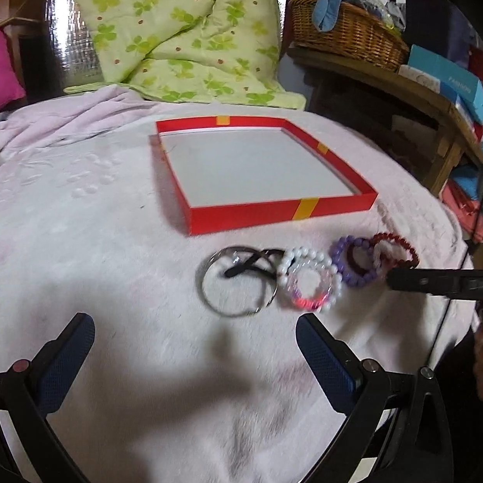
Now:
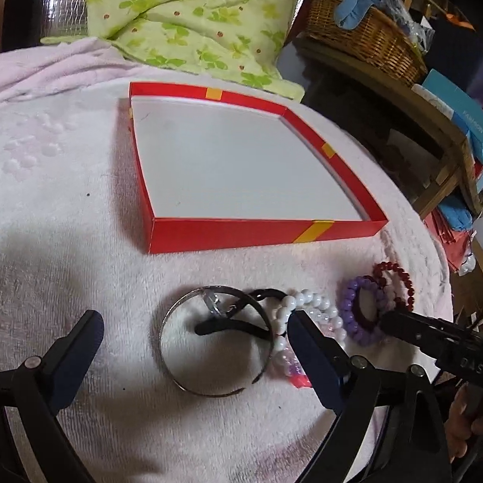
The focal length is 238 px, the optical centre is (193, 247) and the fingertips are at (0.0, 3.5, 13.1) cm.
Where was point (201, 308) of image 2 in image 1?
[228, 263]
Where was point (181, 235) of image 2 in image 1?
[211, 219]
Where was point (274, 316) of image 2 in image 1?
[279, 263]
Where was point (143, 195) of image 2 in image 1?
[181, 199]
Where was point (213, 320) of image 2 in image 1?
[235, 267]
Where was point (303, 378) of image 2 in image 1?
[304, 301]
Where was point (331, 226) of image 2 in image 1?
[319, 201]
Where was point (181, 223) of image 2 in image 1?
[210, 210]
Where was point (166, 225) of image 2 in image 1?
[200, 212]
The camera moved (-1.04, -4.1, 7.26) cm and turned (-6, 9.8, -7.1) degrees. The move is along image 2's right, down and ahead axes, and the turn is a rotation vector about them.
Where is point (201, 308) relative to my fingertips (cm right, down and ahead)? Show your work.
Same point in image 1: (228, 263)
Lens distortion: small
Without the rotation = (228, 263) rotated by (6, -9.8, 7.1) degrees = (186, 240)
Shift in y = 240 - 308 = -68 px
Pixels from centre = 240 - 247 = -7 px
Depth = (focal length · move down - pixels from centre · move ahead) / shift = (238 · (-4.1) - (-7) · 7.26) / (-68) = (-975.8 - (-50.82)) / (-68) = -924.98 / (-68) = 13.6 cm
Right of the camera = (x - centre x) · depth / focal length = (201 - 193) · 13.6 / 238 = 0.5 cm
Down from the camera = (y - centre y) · depth / focal length = (308 - 247) · 13.6 / 238 = 3.5 cm
From the fingertips = (right, down, depth) - fingertips = (0.5, 3.5, 13.6) - (0.0, 3.5, 13.1) = (0.5, 0.0, 0.5) cm
Would closing now pinch that exact spot? yes
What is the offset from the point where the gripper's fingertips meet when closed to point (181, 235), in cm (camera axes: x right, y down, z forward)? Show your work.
Same point in image 1: (211, 219)
Lens distortion: small
Without the rotation = (211, 219) rotated by (6, -9.8, 7.1) degrees = (175, 193)
Shift in y = 193 - 235 = -42 px
Pixels from centre = 193 - 247 = -54 px
Depth = (focal length · move down - pixels from centre · move ahead) / shift = (238 · (-4.1) - (-54) · 7.26) / (-42) = (-975.8 - (-392.04)) / (-42) = -583.76 / (-42) = 13.9 cm
Right of the camera = (x - centre x) · depth / focal length = (181 - 193) · 13.9 / 238 = -0.7 cm
Down from the camera = (y - centre y) · depth / focal length = (235 - 247) · 13.9 / 238 = -0.7 cm
From the fingertips = (right, down, depth) - fingertips = (-0.7, -0.7, 13.9) - (0.0, 3.5, 13.1) = (-0.7, -4.2, 0.8) cm
Would closing now pinch that exact spot? no
